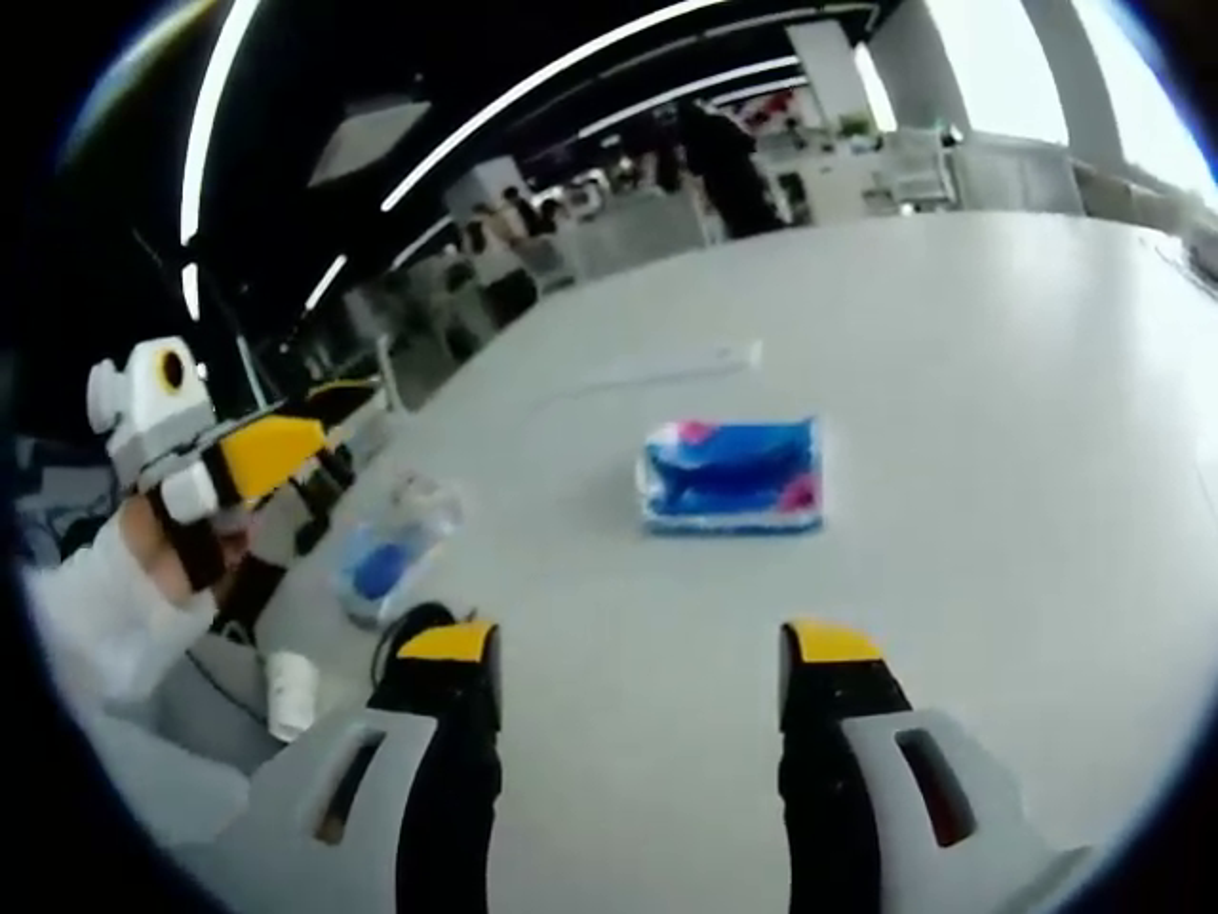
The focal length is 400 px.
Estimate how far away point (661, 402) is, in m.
0.425
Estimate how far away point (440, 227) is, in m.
3.468
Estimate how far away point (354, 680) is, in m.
0.270
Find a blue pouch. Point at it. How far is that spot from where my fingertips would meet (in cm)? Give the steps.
Where the fingertips would meet: at (664, 610), depth: about 12.8 cm
Blue pouch: at (708, 476), depth: about 28.8 cm
Ahead = object depth - fingertip depth = 28.8 - 12.8 = 16.0 cm
Right of the fingertips: about 4.5 cm
Down from the fingertips: about -3.3 cm
Straight-line distance = sqrt(ahead^2 + right^2 + down^2) = sqrt(16.0^2 + 4.5^2 + (-3.3)^2) = 16.9 cm
